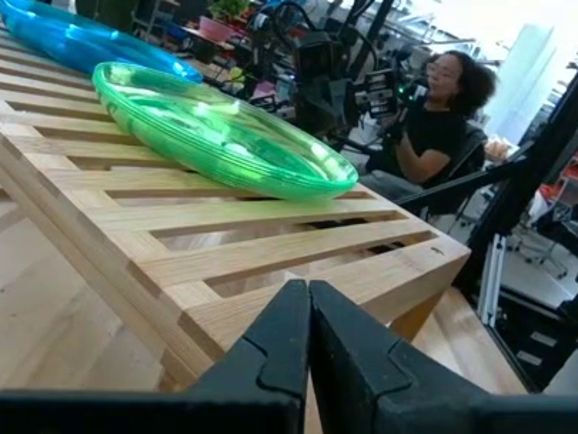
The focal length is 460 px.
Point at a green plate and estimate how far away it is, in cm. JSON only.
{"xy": [170, 122], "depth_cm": 21.8}
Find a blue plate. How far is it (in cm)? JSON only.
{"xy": [82, 43], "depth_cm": 31.8}
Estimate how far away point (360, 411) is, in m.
0.066
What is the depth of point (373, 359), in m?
0.067
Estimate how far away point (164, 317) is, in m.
0.120
